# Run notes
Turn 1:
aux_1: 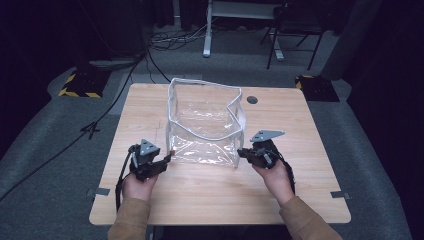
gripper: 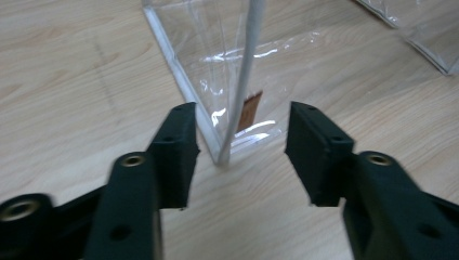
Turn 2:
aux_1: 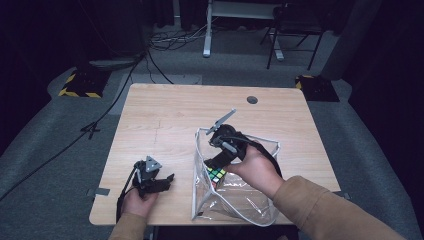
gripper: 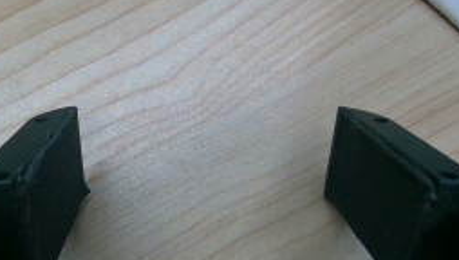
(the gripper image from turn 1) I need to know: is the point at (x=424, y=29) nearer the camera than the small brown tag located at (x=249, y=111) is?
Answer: Nope
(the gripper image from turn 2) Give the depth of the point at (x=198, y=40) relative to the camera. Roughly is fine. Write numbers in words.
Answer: Thirteen centimetres
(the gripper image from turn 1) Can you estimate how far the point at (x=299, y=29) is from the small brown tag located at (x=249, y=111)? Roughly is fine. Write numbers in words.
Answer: Fourteen centimetres
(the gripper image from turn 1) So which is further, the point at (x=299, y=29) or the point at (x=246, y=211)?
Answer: The point at (x=299, y=29)
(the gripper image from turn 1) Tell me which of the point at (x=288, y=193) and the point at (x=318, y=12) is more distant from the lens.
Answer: The point at (x=318, y=12)
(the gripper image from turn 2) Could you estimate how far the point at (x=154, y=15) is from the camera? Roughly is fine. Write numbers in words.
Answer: Thirteen centimetres
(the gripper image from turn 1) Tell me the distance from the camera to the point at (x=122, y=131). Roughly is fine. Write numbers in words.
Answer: Eighteen centimetres
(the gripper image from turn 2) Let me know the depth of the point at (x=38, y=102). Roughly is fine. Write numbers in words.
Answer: Eleven centimetres
